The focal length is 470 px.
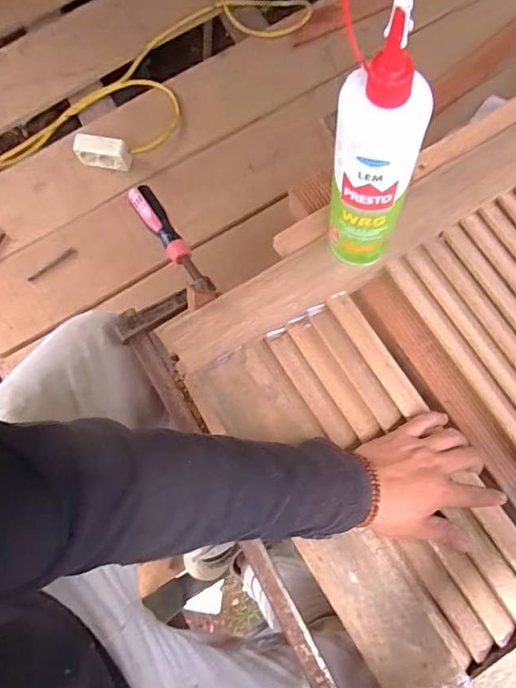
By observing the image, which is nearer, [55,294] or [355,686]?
[355,686]

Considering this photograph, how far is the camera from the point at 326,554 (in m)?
0.414

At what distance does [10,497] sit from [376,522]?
28.4cm

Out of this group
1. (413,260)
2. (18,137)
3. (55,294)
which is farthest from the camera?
(18,137)

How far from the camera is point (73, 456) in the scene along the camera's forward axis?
25.5cm

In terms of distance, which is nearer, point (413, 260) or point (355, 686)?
point (355, 686)

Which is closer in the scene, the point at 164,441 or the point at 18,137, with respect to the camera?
the point at 164,441

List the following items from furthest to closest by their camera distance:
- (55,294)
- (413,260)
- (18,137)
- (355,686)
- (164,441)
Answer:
1. (18,137)
2. (55,294)
3. (413,260)
4. (355,686)
5. (164,441)

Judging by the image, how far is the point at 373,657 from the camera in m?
0.380

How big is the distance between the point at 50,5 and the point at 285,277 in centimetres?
114.9

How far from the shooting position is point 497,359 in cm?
46.7

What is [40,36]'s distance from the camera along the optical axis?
48.15 inches

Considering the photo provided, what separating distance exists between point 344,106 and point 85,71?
105.0 cm

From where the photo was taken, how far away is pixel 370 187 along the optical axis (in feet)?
1.262

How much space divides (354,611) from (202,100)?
1094 millimetres

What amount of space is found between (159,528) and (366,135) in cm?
30.6

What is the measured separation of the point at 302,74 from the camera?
1115 millimetres

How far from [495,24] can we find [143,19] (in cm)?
81.0

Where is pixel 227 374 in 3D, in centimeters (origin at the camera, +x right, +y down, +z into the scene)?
(-2.9, 3.5, 48.2)

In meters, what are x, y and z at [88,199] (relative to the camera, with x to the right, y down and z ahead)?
(-0.363, -0.305, 1.125)

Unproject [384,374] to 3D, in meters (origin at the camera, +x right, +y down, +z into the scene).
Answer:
(0.135, 0.035, 0.483)

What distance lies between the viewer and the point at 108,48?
119.3 cm

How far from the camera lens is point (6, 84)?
1263mm
